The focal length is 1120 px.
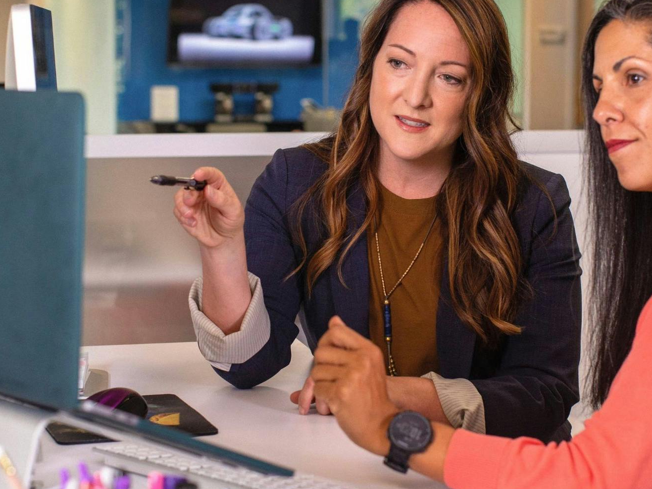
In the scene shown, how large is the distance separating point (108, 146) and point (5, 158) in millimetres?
1802

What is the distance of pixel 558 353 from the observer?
1.78 meters

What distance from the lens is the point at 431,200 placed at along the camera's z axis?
1935mm

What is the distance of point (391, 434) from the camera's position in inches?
48.1

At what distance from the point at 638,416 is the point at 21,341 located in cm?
59

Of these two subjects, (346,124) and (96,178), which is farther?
(96,178)

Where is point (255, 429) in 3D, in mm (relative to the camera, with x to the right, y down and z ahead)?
(-97, 254, 1551)

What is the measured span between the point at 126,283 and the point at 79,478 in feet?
6.79

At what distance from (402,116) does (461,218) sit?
199 mm

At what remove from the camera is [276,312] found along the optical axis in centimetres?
188

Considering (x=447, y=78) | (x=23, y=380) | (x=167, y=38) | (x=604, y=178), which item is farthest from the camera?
(x=167, y=38)

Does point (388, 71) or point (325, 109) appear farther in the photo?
point (325, 109)

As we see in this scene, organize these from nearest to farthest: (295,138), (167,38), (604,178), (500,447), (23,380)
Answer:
(23,380)
(500,447)
(604,178)
(295,138)
(167,38)

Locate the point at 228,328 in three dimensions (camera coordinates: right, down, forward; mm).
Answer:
(-149, 129, 1733)

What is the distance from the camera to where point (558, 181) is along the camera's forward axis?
1.93 metres

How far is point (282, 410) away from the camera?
165 cm

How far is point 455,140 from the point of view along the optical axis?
6.28ft

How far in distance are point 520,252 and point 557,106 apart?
6144 millimetres

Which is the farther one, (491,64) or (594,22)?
(491,64)

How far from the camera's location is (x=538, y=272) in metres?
1.85

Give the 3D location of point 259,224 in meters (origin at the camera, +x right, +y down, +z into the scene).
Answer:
(-0.11, -0.03, 1.92)

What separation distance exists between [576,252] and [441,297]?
0.79ft

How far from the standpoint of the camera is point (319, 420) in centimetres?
159
